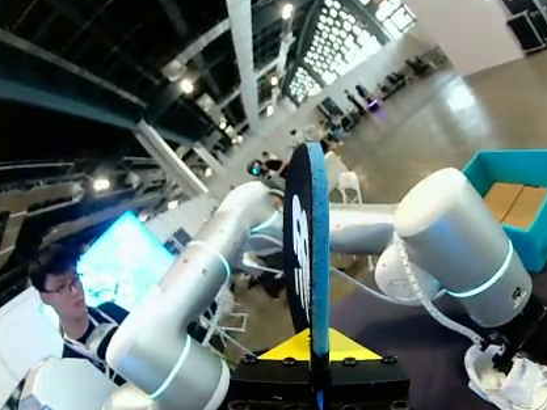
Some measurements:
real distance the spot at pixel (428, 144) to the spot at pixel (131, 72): 5.85 m
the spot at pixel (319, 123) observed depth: 7.66 m
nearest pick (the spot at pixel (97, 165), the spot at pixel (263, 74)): the spot at pixel (97, 165)
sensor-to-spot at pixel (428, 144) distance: 3.54 m
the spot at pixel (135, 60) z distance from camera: 4.65 m
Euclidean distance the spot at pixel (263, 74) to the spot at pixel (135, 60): 4.13 m
